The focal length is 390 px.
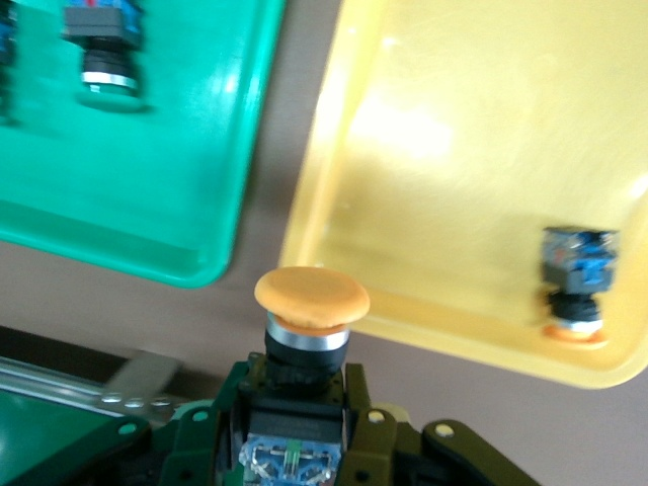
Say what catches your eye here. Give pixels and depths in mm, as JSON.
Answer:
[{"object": "button", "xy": [311, 301], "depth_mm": 132}]

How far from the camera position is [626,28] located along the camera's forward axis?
24.2 centimetres

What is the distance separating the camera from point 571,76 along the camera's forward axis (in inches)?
9.82

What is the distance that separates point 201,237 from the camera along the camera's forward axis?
28.3cm

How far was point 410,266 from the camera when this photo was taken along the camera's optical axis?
285 millimetres

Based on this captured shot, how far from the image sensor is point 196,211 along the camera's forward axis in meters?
0.279

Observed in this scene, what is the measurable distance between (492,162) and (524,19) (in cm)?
8.8

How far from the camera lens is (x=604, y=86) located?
0.250 meters

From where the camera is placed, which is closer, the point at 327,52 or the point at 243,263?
the point at 327,52

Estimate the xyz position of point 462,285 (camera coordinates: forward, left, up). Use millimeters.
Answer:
(287, -99, -29)

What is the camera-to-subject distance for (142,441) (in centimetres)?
10.6

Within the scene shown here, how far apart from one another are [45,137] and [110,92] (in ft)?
0.240

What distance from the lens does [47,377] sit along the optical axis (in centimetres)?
25.8

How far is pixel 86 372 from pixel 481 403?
31.9cm

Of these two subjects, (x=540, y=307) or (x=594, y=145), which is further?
(x=540, y=307)

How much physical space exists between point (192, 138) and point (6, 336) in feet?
0.730

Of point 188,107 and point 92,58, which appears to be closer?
point 92,58

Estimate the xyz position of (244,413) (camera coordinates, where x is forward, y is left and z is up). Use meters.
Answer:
(0.137, 0.029, -0.059)
